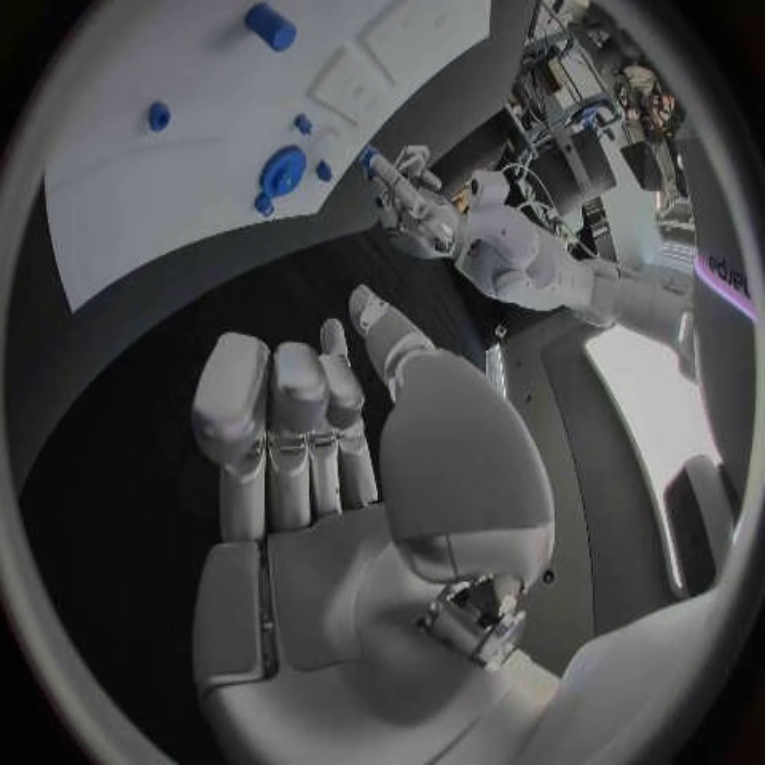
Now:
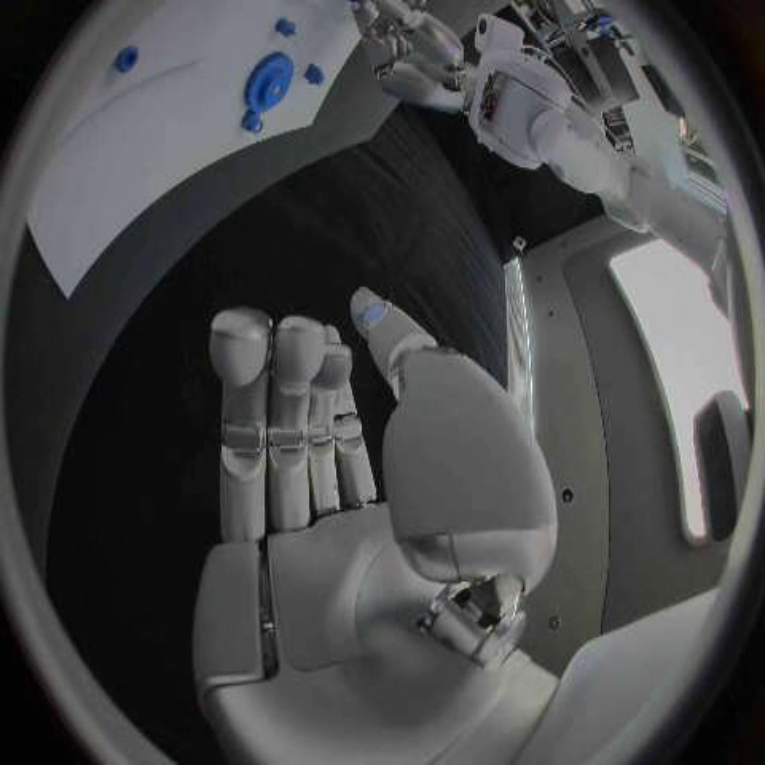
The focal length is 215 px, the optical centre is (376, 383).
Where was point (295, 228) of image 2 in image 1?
[292, 300]
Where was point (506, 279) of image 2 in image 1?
[487, 363]
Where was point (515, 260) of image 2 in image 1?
[496, 347]
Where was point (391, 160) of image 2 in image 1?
[386, 247]
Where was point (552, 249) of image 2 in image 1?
[531, 336]
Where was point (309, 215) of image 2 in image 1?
[306, 290]
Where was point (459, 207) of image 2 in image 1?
[446, 297]
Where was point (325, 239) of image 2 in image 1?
[319, 316]
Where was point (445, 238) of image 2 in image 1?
[431, 326]
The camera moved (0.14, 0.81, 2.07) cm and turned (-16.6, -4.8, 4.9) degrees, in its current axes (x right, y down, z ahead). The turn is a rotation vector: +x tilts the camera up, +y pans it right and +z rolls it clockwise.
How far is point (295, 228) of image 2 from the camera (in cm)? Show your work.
In image 1: (292, 300)
Lens distortion: too large to triangulate
Depth ≈ 68.5 cm
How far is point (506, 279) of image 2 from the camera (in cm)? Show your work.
In image 1: (487, 363)
Lens distortion: too large to triangulate
Depth ≈ 226.9 cm
